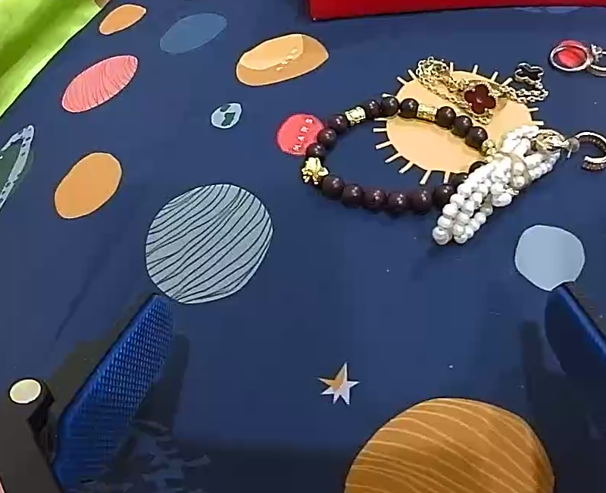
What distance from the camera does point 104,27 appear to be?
278 millimetres

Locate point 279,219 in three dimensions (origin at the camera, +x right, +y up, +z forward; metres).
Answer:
(-0.008, 0.009, 0.163)

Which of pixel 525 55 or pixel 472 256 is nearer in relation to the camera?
pixel 472 256

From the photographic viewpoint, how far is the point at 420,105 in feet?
0.576

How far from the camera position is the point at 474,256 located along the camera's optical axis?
0.141 meters

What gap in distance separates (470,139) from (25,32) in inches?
11.31

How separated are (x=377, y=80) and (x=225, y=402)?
14.5 cm

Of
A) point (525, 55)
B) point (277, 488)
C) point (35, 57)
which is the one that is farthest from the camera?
point (35, 57)

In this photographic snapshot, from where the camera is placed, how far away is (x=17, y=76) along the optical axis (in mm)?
257

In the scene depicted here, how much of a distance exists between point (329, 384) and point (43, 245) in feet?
0.423

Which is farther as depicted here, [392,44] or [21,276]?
[392,44]

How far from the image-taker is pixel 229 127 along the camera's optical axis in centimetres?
19.2

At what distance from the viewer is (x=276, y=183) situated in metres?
0.171

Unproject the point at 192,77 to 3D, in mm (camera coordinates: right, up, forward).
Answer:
(-57, 82, 218)

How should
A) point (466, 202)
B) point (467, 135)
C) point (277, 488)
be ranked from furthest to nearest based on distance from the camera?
point (467, 135) > point (466, 202) > point (277, 488)

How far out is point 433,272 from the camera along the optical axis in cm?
14.1

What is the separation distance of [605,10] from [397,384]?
229 mm

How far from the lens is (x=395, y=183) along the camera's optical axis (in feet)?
0.534

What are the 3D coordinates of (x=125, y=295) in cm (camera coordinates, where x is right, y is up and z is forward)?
(-6.2, -1.9, 15.6)

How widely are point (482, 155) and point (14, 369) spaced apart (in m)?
0.193

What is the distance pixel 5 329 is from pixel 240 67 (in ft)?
0.533

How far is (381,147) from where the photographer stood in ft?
0.568
